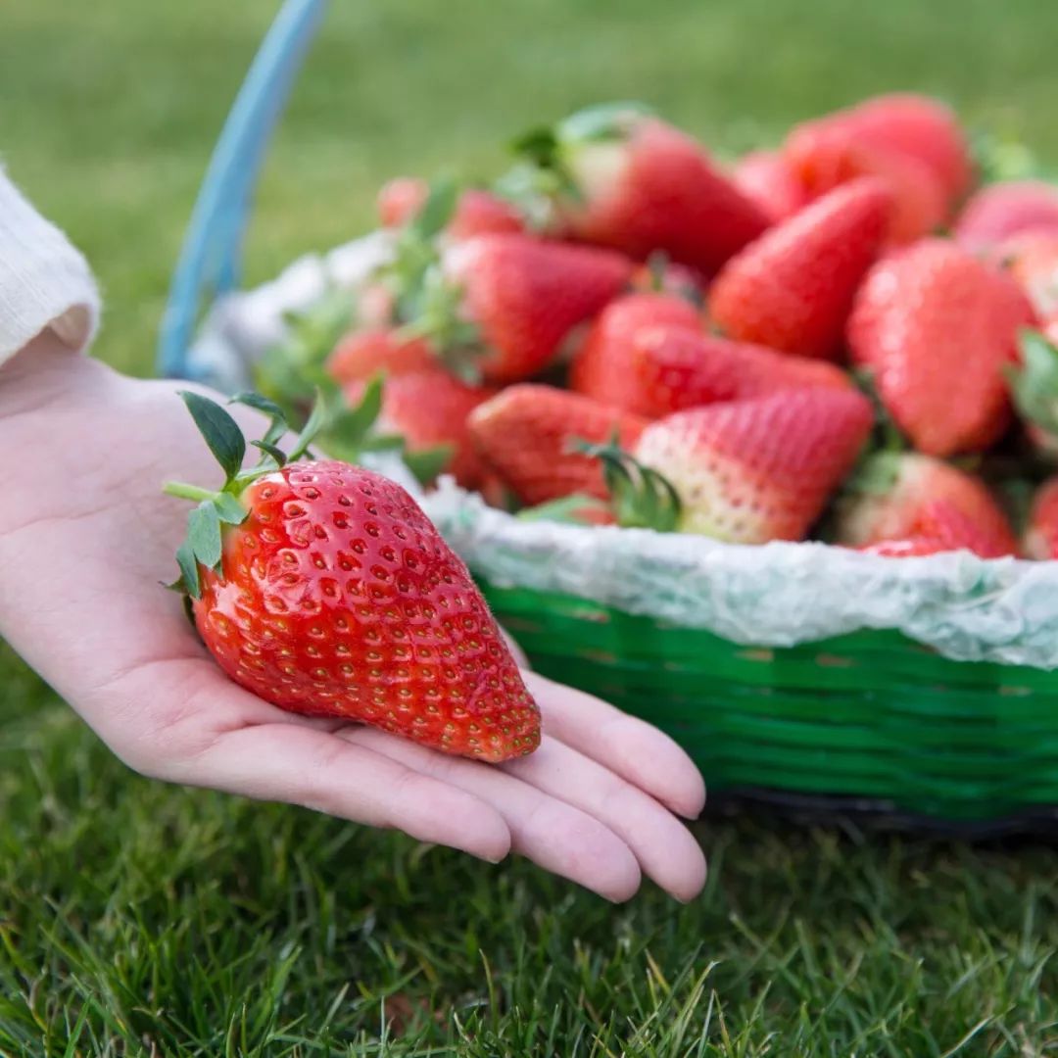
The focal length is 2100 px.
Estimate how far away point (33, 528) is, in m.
0.388
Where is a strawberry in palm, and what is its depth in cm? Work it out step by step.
Position in the image: (344, 600)
Edge pixels: (185, 400), (528, 752)
Apparent span = sqrt((528 - 185)^2 + (752 - 400)^2) = 491 px
Actual span: about 8.3 cm
Distance = focal length * actual span / apparent span = 2100 * 8.3 / 491 = 35.5 cm
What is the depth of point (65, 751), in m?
0.474
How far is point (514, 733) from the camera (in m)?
0.363
